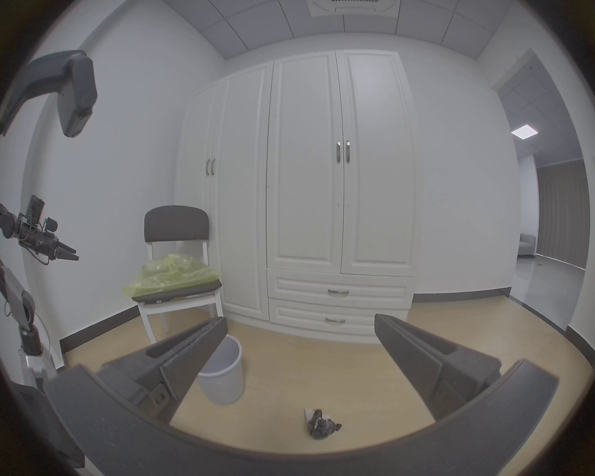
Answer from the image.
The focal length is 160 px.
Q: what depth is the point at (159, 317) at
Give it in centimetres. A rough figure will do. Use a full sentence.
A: The depth of the point at (159, 317) is 90 centimetres.
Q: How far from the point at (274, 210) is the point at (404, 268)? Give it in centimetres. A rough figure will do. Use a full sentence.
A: The distance separating the point at (404, 268) and the point at (274, 210) is roughly 72 centimetres.
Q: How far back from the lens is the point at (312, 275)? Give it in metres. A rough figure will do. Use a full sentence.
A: The distance between the lens and the point at (312, 275) is 0.82 metres.
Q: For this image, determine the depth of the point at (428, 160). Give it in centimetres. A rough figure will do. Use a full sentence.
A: The point at (428, 160) is at a depth of 105 centimetres.
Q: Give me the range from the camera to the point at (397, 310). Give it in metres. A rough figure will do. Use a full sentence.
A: The depth of the point at (397, 310) is 0.73 metres.
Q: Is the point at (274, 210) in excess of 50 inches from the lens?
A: Nope
